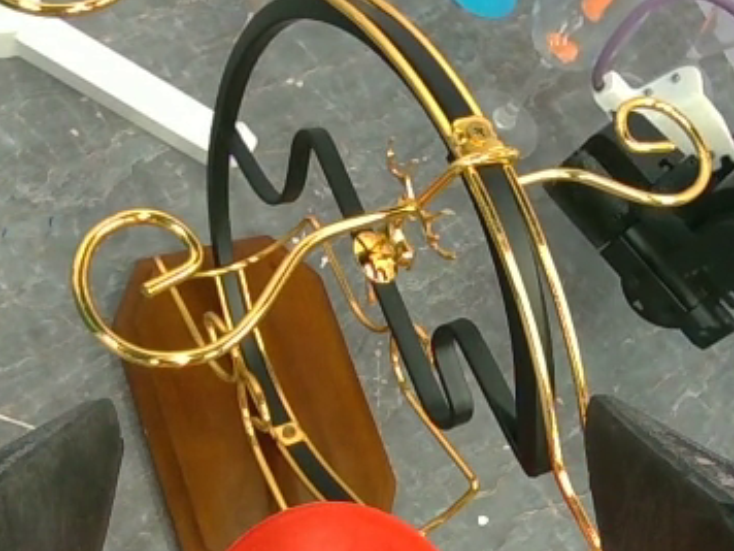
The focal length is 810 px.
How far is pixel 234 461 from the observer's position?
0.464 metres

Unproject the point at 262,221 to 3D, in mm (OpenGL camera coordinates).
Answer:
(-70, 36, -545)

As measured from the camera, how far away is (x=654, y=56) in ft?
2.454

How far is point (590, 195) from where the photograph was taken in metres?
0.464

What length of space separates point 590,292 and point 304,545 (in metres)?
0.471

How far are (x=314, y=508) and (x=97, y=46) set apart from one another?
41.4cm

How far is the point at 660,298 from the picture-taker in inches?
18.09

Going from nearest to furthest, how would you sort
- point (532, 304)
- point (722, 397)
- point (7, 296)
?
1. point (532, 304)
2. point (7, 296)
3. point (722, 397)

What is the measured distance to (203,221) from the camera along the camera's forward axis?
1.734 feet

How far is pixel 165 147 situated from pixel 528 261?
0.352 meters

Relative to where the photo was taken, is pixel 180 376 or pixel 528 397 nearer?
pixel 528 397

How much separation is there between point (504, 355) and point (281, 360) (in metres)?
0.170

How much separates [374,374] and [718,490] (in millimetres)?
440

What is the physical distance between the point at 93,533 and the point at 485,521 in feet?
1.402

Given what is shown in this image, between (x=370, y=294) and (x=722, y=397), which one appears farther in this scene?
(x=722, y=397)

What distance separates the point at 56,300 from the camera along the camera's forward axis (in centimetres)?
47.5

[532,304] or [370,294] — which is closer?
[532,304]

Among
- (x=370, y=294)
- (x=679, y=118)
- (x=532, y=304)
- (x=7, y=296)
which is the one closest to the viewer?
(x=532, y=304)

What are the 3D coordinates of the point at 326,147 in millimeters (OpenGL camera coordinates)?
(-17, 54, -344)

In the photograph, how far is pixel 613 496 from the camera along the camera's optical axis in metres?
0.130

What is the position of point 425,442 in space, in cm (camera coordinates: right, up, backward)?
(3.9, -11.0, -52.8)

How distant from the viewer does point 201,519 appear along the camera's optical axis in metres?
0.444

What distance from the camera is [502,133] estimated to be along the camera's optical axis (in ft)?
2.155
